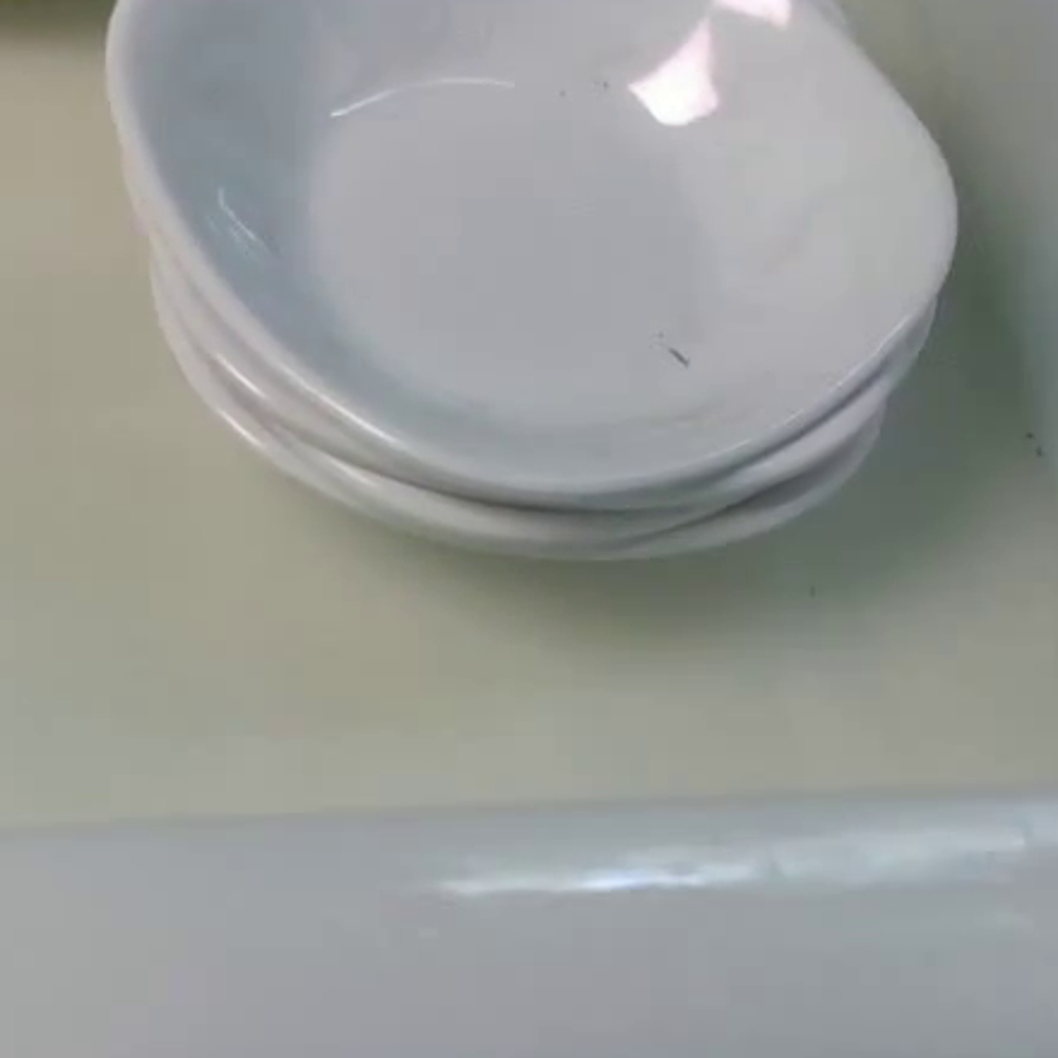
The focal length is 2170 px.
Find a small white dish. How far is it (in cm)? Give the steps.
Position in the image: (544, 188)
Endpoints: (143, 215), (953, 215)
Apparent span = 953 - 143 = 810 px
True span ~ 13.0 cm
Depth = focal length * true span / apparent span = 2170 * 13.0 / 810 = 34.8 cm
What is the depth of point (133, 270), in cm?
38.0
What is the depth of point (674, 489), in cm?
32.9
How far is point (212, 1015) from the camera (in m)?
0.180
